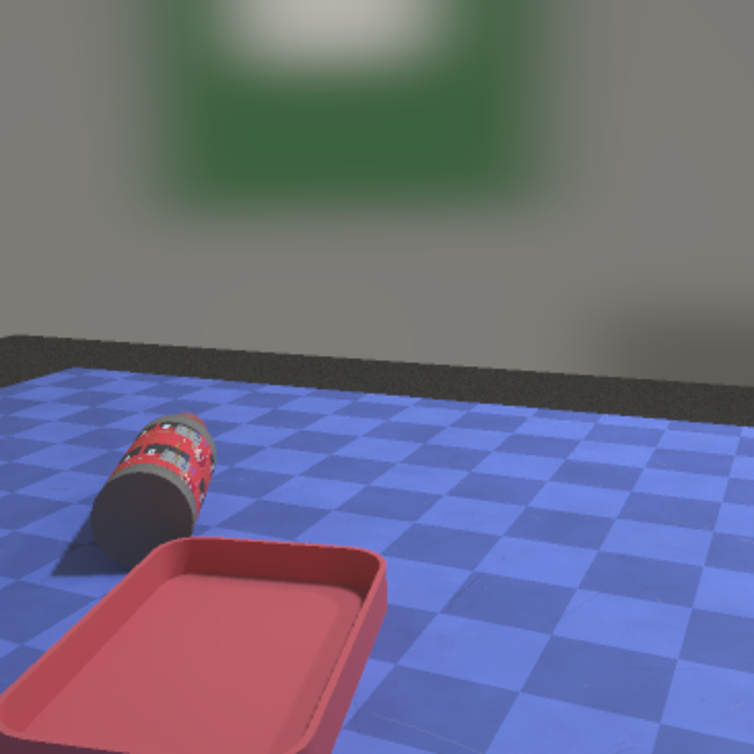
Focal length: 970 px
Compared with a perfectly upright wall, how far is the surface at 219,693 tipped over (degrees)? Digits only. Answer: 90
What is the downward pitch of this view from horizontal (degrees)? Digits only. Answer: 12
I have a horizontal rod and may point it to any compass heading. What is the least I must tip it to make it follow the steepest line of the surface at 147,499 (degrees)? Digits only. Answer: 90
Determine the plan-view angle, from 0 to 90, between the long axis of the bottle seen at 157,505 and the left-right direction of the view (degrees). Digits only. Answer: 87
